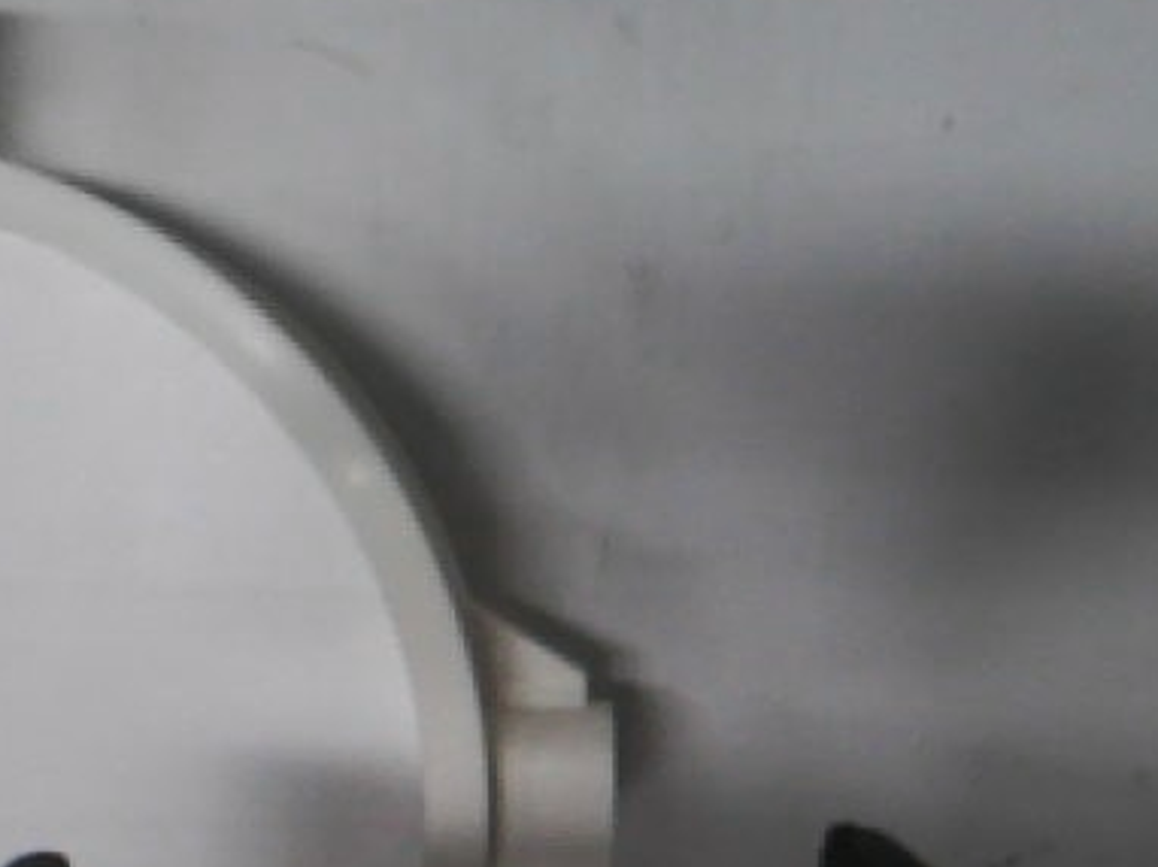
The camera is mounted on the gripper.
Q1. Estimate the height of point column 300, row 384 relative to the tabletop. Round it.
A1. Approximately 2 cm

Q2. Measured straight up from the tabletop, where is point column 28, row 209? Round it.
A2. Approximately 2 cm

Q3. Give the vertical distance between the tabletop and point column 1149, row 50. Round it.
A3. Approximately 0 cm

